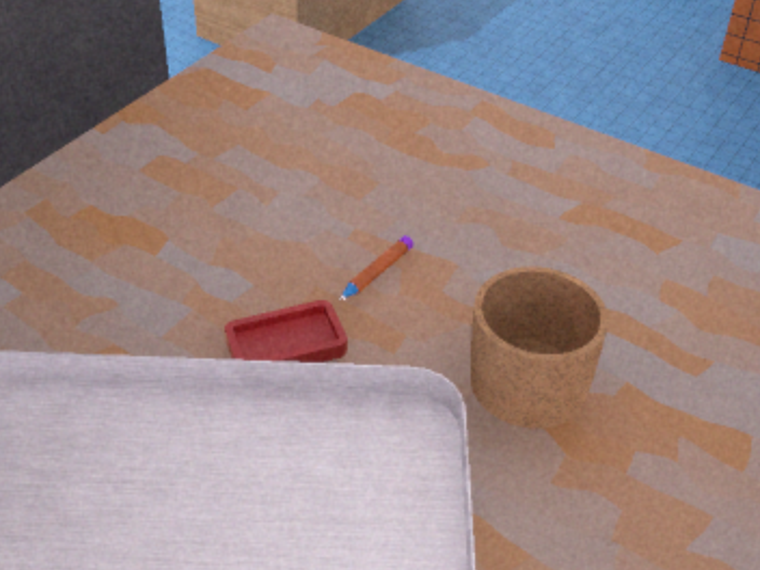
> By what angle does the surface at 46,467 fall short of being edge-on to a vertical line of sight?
90 deg
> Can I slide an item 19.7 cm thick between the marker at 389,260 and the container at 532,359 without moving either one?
nope
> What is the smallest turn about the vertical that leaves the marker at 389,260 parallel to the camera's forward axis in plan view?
37 deg
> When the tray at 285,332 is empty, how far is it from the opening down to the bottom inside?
0.8 cm
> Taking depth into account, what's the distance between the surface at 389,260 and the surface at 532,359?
19.1 cm
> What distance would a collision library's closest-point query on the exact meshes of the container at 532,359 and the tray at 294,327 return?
9.0 cm
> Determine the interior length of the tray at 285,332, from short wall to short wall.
7.1 cm
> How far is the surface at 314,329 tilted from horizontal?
1 deg
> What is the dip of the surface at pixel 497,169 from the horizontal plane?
0 deg
